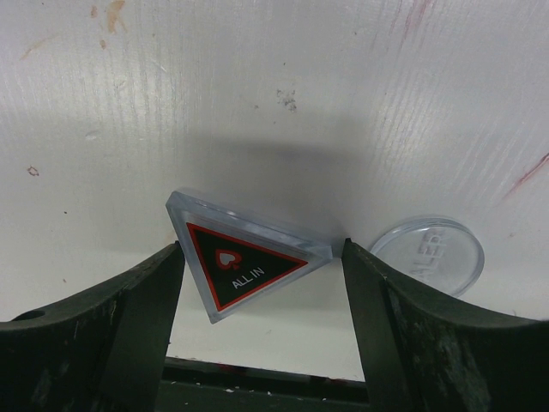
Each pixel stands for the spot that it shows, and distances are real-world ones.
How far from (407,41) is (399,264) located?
9.2 cm

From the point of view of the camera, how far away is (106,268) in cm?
16.3

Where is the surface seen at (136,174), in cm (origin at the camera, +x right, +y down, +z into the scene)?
(-5.6, -1.3, 13.4)

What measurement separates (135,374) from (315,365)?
12.8 centimetres

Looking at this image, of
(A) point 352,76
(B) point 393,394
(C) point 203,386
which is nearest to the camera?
(B) point 393,394

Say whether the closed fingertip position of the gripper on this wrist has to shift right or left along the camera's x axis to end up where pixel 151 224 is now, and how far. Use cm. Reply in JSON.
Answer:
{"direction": "left", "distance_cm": 4.9}

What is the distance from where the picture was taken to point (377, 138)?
0.122 metres

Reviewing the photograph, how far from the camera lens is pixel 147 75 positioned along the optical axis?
113 millimetres

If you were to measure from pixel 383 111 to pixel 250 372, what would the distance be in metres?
0.181

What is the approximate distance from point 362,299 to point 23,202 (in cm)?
14.6

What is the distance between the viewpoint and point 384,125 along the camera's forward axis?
0.119 m

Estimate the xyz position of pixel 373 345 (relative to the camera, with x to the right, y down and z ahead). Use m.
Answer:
(0.031, 0.044, 0.107)

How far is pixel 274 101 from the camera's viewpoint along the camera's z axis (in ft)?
0.381

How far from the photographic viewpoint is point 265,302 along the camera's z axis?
17.1 cm

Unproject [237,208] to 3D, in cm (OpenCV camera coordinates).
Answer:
(-1.6, 0.0, 14.0)

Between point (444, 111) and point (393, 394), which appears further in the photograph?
point (444, 111)

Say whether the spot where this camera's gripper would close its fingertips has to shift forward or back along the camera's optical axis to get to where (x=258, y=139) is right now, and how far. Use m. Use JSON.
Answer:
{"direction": "back", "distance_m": 0.025}

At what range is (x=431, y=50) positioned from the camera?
0.105 metres

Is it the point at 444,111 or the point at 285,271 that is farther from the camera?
the point at 285,271

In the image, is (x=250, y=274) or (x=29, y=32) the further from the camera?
(x=250, y=274)

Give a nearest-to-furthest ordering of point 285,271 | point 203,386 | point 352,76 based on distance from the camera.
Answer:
point 352,76 < point 285,271 < point 203,386

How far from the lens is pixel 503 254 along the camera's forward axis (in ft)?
0.485

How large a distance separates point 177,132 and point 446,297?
0.102m

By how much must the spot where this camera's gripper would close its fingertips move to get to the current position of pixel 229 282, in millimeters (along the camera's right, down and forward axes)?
(-15, 14, 3)

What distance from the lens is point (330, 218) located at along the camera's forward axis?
0.141 meters

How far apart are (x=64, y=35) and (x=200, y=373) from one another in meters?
0.197

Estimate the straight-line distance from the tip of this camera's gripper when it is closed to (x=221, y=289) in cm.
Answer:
2.7
